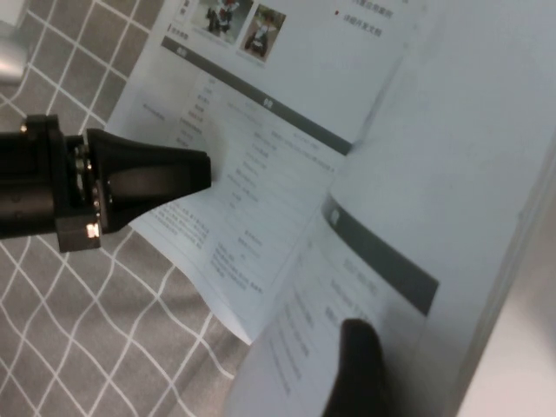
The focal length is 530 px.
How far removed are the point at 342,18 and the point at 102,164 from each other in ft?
0.515

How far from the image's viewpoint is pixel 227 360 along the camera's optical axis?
33.8 centimetres

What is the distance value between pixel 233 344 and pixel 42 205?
14.5cm

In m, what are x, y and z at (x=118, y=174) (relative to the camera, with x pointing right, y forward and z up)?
(-0.086, 0.289, 0.025)

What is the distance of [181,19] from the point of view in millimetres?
366

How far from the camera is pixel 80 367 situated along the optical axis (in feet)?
1.342

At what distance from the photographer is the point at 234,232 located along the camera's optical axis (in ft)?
1.105

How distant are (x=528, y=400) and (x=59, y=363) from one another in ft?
1.118

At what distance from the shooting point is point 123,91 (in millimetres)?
389

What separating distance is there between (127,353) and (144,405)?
39mm

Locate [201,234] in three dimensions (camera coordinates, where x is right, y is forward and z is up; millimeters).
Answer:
(-50, 353, -10)

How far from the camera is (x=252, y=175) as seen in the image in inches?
13.04

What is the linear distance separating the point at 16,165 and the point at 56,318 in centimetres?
20.3

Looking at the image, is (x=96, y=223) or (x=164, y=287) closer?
(x=96, y=223)

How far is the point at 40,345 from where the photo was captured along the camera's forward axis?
0.435m

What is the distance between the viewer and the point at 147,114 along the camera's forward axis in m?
0.376

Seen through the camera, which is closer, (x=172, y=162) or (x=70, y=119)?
(x=172, y=162)

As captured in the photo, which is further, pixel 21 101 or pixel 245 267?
pixel 21 101

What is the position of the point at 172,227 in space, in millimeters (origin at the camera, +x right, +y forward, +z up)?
(-72, 364, -5)

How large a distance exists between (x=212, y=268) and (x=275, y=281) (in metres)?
0.051

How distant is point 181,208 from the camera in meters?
0.360
